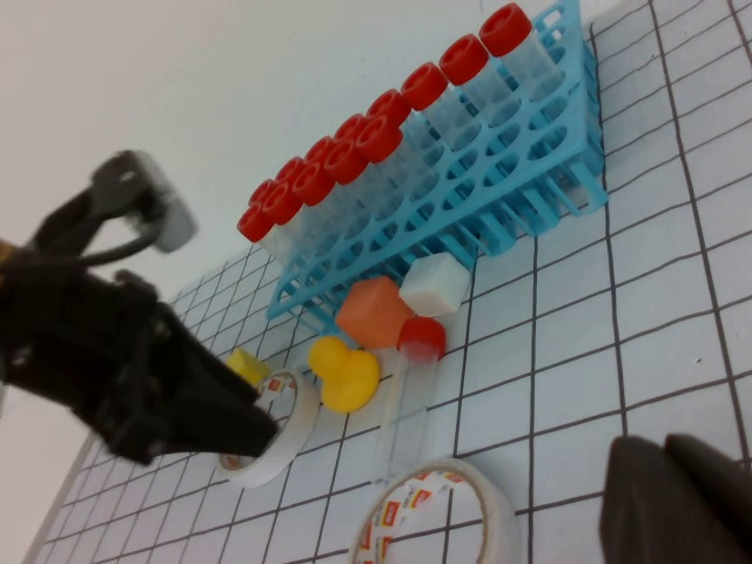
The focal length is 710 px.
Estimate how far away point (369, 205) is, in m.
0.47
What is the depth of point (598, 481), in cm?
29.9
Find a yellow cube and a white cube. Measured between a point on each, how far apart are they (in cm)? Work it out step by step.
Yellow cube: at (248, 366), depth ~ 54.2 cm
White cube: at (434, 286), depth ~ 42.8 cm
Gap across the image ~ 14.4 cm
Depth gap = 54.2 - 42.8 = 11.4 cm
Straight-line distance = sqrt(gap across the image**2 + depth gap**2) = sqrt(14.4**2 + 11.4**2) = 18.4 cm
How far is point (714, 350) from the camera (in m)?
0.30
